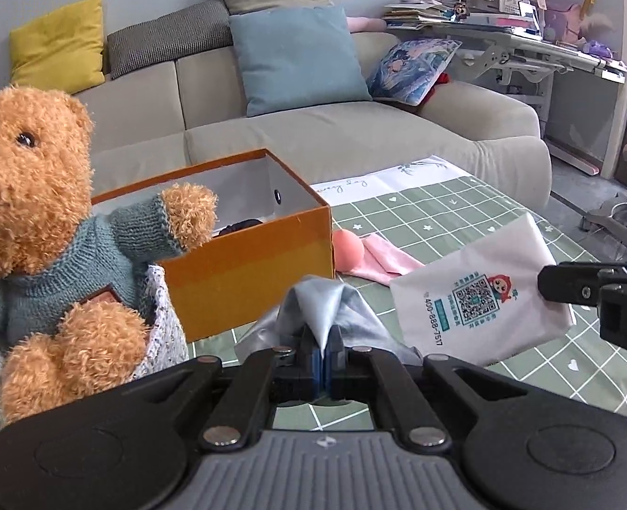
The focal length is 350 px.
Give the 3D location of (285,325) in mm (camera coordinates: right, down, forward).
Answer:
(-11, 28, 139)

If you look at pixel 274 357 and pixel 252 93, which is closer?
pixel 274 357

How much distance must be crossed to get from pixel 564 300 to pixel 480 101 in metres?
0.984

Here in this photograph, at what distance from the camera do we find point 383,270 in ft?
1.375

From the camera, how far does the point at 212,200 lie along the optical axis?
0.681 ft

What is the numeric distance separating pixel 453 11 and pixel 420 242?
141.8 centimetres

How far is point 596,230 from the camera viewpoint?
1073 millimetres

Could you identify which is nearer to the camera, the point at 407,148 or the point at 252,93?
the point at 407,148

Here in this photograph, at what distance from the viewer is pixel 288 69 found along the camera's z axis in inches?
40.52

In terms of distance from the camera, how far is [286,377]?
3.75 inches

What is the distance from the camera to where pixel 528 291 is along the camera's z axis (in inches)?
6.24

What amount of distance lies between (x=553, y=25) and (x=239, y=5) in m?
1.637

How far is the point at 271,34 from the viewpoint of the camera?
3.327 ft

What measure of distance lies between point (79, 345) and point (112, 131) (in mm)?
1162

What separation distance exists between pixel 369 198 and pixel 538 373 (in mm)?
387

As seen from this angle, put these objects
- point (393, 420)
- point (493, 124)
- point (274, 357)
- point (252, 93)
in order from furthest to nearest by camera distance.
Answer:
point (252, 93) → point (493, 124) → point (274, 357) → point (393, 420)

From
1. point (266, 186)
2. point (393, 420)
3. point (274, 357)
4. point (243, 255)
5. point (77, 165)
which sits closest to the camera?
point (393, 420)

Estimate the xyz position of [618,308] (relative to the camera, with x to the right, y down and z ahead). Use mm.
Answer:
(106, 19, 86)

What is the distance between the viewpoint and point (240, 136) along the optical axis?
0.854 m

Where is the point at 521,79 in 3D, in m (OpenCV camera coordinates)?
(1.205, -1.025, 1.582)

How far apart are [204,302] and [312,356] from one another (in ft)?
0.803

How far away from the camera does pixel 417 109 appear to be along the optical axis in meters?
1.063

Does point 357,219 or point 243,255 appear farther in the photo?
point 357,219
